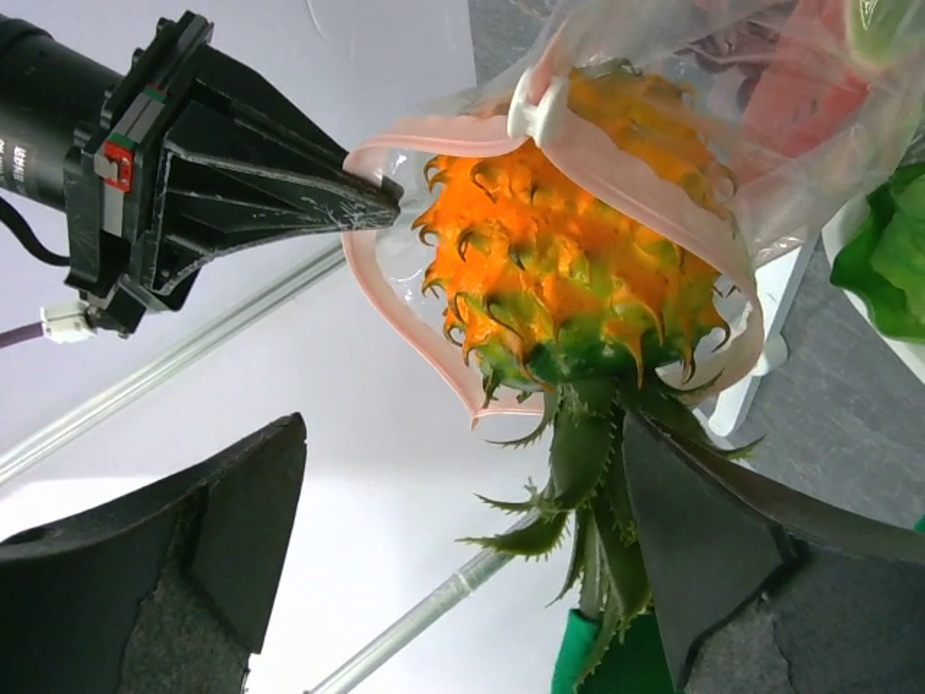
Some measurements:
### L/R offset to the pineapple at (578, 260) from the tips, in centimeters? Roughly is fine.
right: 3 centimeters

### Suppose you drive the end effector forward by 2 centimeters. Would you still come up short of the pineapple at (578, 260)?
yes

